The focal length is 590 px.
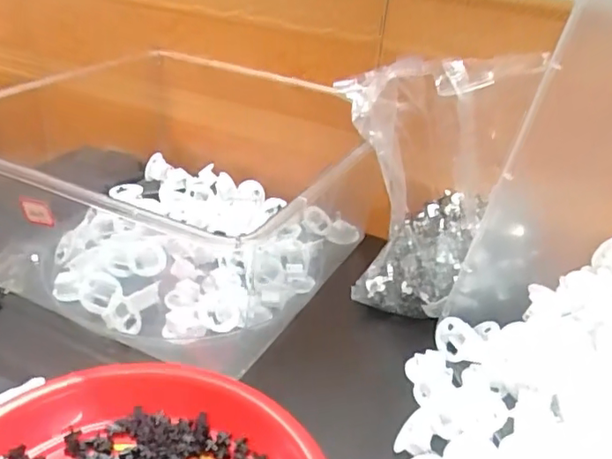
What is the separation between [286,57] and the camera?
56.3 cm

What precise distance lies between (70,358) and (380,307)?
0.247 metres

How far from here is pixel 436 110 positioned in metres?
0.490

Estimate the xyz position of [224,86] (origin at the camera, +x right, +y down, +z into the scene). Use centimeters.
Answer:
(-8.3, -14.6, 59.5)

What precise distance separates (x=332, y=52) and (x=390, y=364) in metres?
0.291

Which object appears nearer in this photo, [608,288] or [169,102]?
[608,288]

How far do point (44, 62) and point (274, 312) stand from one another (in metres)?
0.433

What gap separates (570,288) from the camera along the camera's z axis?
17.19 inches

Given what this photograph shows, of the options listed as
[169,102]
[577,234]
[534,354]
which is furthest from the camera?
[169,102]

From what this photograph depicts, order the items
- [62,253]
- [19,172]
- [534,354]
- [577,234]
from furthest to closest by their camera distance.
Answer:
[62,253] → [577,234] → [534,354] → [19,172]

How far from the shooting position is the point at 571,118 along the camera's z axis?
413 millimetres

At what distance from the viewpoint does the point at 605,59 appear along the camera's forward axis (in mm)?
381

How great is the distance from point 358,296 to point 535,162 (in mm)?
181

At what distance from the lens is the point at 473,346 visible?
1.430 feet

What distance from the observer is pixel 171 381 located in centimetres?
38.3

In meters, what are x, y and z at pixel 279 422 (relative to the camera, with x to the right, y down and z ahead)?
(-0.016, 0.120, 0.365)

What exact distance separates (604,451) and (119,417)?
0.989 feet

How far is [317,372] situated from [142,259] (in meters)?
0.183

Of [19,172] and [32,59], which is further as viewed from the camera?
[32,59]

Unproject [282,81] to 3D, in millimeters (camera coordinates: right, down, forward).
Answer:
(-22, -142, 563)

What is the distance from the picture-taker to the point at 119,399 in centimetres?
37.4

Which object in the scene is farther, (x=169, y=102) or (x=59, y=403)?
(x=169, y=102)

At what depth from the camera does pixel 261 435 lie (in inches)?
14.26
